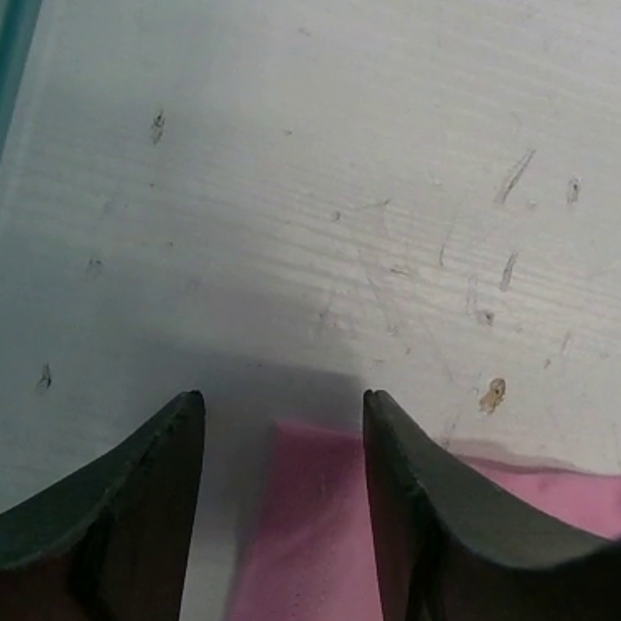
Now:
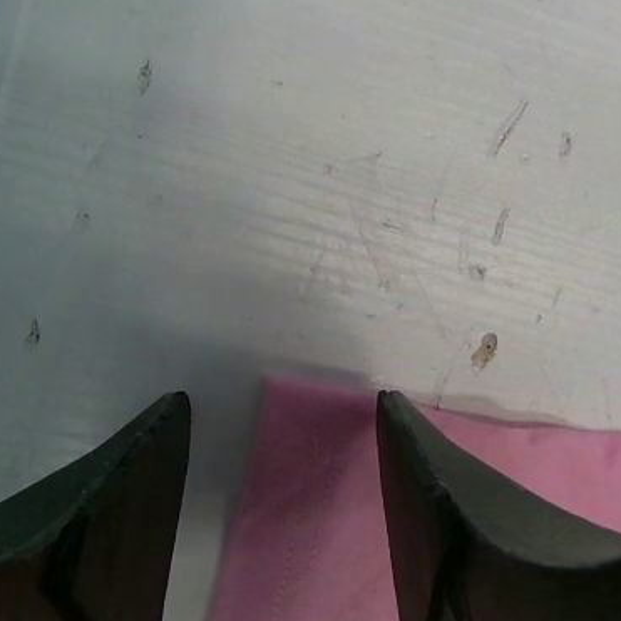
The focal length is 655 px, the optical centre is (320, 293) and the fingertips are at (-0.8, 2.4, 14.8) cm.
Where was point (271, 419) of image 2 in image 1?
[279, 465]
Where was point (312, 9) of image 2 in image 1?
[321, 60]
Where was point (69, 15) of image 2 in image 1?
[88, 67]
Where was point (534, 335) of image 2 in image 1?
[543, 380]
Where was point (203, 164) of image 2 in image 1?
[214, 212]
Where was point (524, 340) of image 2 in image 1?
[533, 385]
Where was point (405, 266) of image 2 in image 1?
[414, 312]
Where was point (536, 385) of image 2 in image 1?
[545, 430]
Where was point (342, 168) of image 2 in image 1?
[350, 215]
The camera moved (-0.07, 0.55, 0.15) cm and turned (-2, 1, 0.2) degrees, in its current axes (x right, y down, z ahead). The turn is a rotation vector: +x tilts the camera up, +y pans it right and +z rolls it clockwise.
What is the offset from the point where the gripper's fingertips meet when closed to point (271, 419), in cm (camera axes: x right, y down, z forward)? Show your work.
In image 1: (279, 465)
Lens distortion: small
Corrected for the turn = (279, 465) rotated by (2, -1, -0.2) degrees = (268, 441)
Disparity in y = 441 - 419 = 22 px
Pixels from centre = 441 - 293 = 148 px
Depth = (focal length * move down - pixels from centre * move ahead) / disparity = (655 * 0.55 - 148 * 0.15) / 22 = (360.25 - 22.2) / 22 = 338.05 / 22 = 15.4 cm
Right of the camera = (x - centre x) * depth / focal length = (271 - 320) * 15.4 / 655 = -1.2 cm
Down from the camera = (y - centre y) * depth / focal length = (419 - 293) * 15.4 / 655 = 3.0 cm
Offset = (right, down, depth) - fingertips = (-1.2, 3.0, 15.4) - (-0.8, 2.4, 14.8) = (-0.4, 0.6, 0.6) cm
Is that point where the fingertips would close? yes
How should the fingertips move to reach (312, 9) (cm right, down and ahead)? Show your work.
In image 1: (321, 60)
Lens distortion: small, but there's too little parallax to triangulate reliably
Estimated depth ≈ 14.8 cm
Right of the camera = (x - centre x) * depth / focal length = (312 - 320) * 14.8 / 655 = -0.2 cm
Down from the camera = (y - centre y) * depth / focal length = (9 - 293) * 14.8 / 655 = -6.4 cm
Offset = (right, down, depth) - fingertips = (-0.2, -6.4, 14.8) - (-0.8, 2.4, 14.8) = (0.6, -8.8, 0.0) cm
Is that point where the fingertips would close? no
